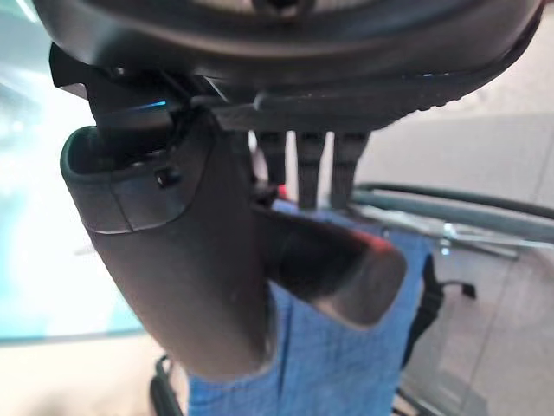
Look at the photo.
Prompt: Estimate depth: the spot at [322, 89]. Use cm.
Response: 5.5 cm

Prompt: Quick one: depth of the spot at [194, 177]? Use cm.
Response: 6.2 cm

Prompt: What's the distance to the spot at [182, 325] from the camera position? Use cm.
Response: 8.0 cm

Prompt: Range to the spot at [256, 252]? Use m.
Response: 0.087 m

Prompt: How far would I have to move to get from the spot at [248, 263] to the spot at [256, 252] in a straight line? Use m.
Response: 0.006 m

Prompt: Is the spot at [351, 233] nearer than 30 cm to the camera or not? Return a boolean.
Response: true

